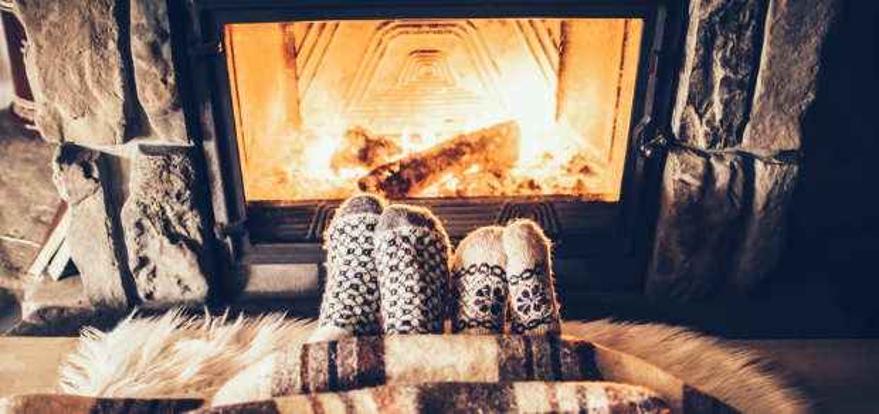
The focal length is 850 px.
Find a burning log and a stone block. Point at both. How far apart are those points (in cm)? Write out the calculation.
Burning log: pixel (447, 160), depth ≈ 149.2 cm
Stone block: pixel (91, 224), depth ≈ 138.9 cm
Gap in the image plane ≈ 59.3 cm
Depth gap = 149.2 − 138.9 = 10.3 cm
Straight-line distance = √(gap in the image plane² + depth gap²) = √(59.3² + 10.3²) = 60.2 cm
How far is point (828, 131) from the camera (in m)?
1.50
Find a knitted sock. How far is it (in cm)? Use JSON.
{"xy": [350, 271], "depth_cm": 129.7}
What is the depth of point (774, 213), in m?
1.40
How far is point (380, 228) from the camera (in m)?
1.28
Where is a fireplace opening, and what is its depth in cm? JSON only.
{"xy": [433, 107], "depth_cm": 148.6}
